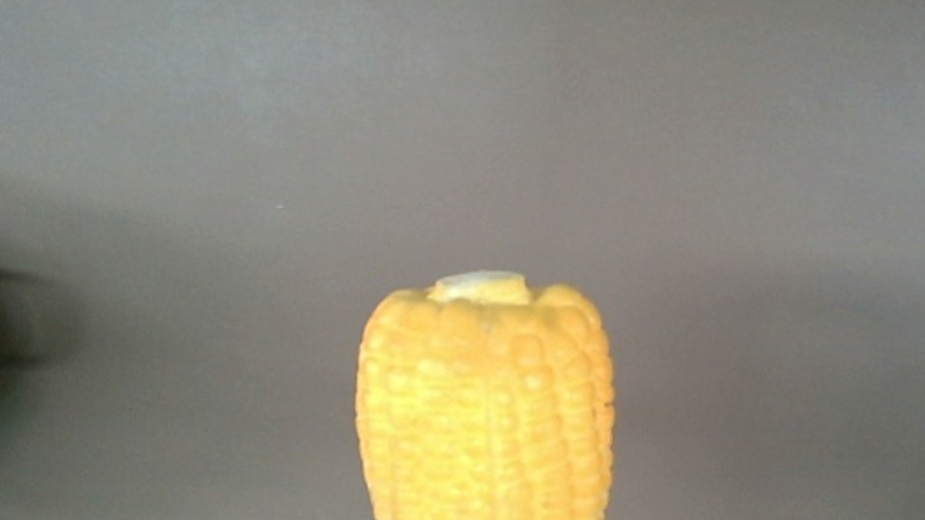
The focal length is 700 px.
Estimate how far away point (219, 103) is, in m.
0.462
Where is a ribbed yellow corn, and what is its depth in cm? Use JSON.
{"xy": [486, 413], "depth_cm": 12.0}
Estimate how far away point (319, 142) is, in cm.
46.6
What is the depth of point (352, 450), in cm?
52.4
